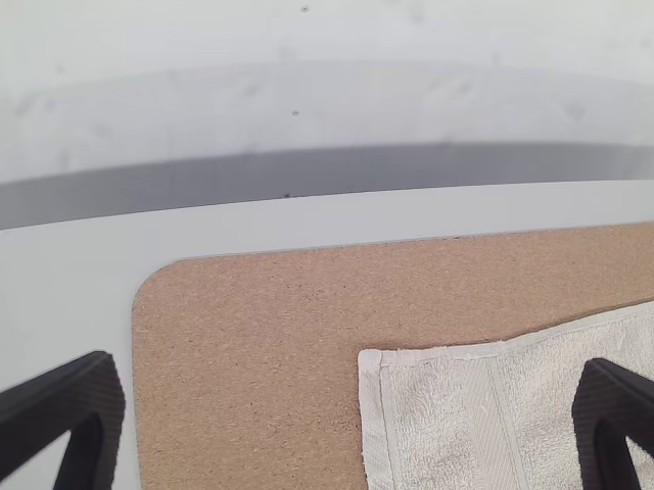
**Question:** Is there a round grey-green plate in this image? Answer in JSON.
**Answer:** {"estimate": false}

**Question:** Check if the spot at pixel (358,249) is closer to camera than the spot at pixel (89,82). Answer in JSON.
**Answer:** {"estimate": true}

**Question:** The towel near (440,420) is how far from the camera? (Unit: millimetres) Answer in JSON.
**Answer:** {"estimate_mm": 302}

